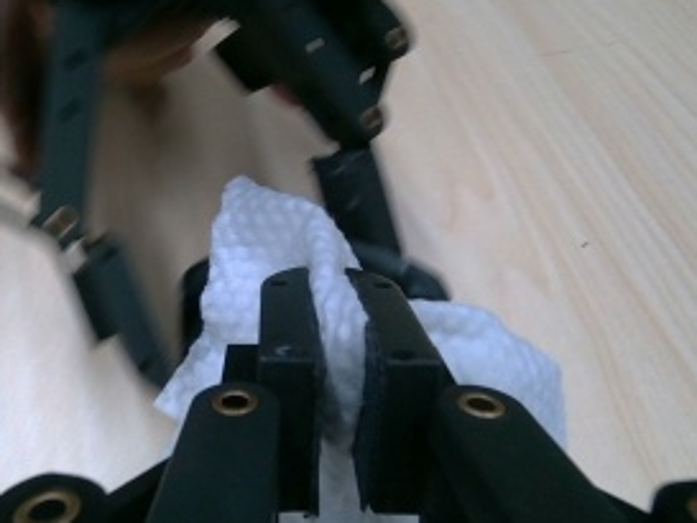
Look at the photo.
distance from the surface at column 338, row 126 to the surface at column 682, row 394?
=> 13.5 centimetres.
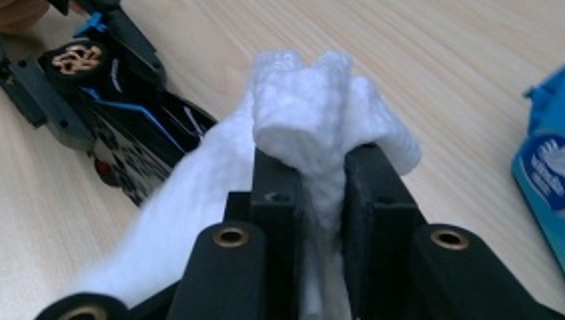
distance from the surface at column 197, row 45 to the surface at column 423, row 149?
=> 14.3 centimetres.
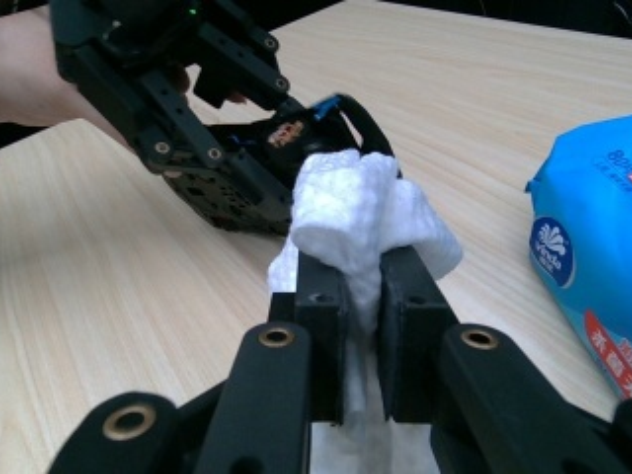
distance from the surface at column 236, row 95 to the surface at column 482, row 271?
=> 15.9 centimetres.
